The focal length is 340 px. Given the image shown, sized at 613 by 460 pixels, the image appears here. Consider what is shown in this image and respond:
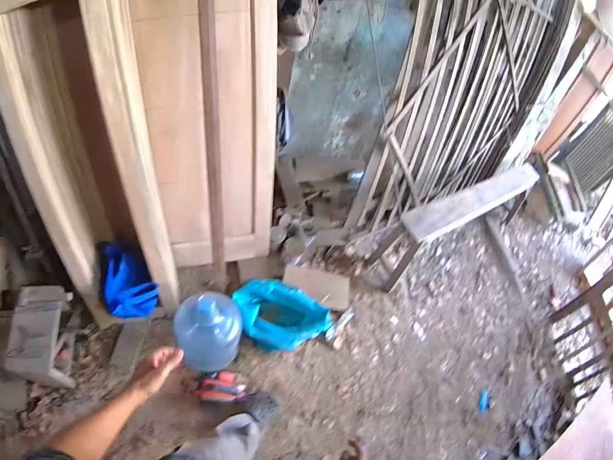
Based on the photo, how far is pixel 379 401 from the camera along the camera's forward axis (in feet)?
4.907

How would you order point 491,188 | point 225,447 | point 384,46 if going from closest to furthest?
1. point 225,447
2. point 384,46
3. point 491,188

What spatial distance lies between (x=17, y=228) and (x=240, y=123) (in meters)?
1.188

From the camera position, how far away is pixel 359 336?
5.598ft

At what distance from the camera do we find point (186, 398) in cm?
129.9

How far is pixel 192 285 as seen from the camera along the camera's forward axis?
5.381ft

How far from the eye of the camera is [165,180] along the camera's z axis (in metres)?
1.311

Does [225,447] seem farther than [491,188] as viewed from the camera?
No

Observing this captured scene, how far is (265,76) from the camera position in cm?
113.5

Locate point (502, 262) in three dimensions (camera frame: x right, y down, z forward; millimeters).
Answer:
(1586, 250, 2338)

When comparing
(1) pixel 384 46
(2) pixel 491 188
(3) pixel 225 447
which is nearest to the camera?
(3) pixel 225 447

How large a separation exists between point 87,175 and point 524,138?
9.738 feet

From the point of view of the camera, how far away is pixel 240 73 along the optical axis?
1103 millimetres

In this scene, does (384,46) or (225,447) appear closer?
(225,447)

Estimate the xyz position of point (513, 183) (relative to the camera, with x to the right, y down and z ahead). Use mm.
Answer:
(1634, -335, 2226)

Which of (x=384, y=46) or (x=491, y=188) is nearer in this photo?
(x=384, y=46)

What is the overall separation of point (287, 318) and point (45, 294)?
113.3 centimetres

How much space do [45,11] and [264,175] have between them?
43.46 inches

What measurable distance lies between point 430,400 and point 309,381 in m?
0.672

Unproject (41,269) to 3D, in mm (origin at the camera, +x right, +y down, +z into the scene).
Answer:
(-1301, 210, 1285)

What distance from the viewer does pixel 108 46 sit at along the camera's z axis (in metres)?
0.691

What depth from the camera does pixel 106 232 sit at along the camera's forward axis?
1414 mm

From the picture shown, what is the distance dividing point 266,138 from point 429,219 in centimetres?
88.1
